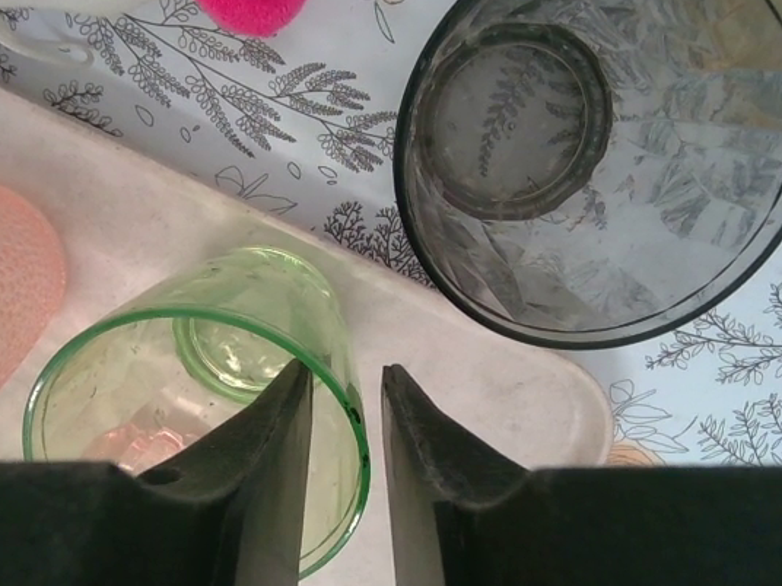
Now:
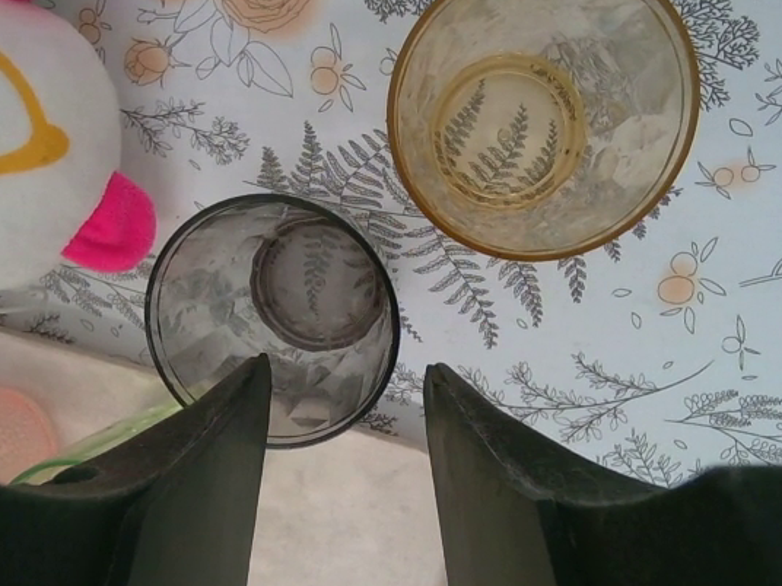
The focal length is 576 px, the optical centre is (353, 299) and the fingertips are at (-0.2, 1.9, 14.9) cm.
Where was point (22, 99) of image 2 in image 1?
out of view
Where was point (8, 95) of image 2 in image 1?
out of view
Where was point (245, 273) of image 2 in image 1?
[419, 87]
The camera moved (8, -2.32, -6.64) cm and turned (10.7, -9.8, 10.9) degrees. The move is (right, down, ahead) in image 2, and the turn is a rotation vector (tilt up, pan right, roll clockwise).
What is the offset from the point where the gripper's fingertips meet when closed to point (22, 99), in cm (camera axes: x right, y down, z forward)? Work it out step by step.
In image 1: out of view, so can't triangulate
Estimated depth ≈ 17.5 cm
Right of the camera = (x − centre x) × depth ÷ focal length = (22 − 353) × 17.5 ÷ 576 = -10.1 cm
Down from the camera = (y − centre y) × depth ÷ focal length = (99 − 299) × 17.5 ÷ 576 = -6.1 cm
From the fingertips = (right, down, depth) − fingertips = (-10.1, -6.1, 17.5) − (-0.2, 1.9, 14.9) = (-9.9, -8.0, 2.6) cm
Between the fingers? no
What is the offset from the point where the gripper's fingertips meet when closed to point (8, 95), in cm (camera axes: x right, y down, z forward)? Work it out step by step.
In image 1: out of view, so can't triangulate
Estimated depth ≈ 17.2 cm
Right of the camera = (x − centre x) × depth ÷ focal length = (8 − 353) × 17.2 ÷ 576 = -10.3 cm
Down from the camera = (y − centre y) × depth ÷ focal length = (95 − 299) × 17.2 ÷ 576 = -6.1 cm
From the fingertips = (right, down, depth) − fingertips = (-10.3, -6.1, 17.2) − (-0.2, 1.9, 14.9) = (-10.1, -8.0, 2.3) cm
Between the fingers? no
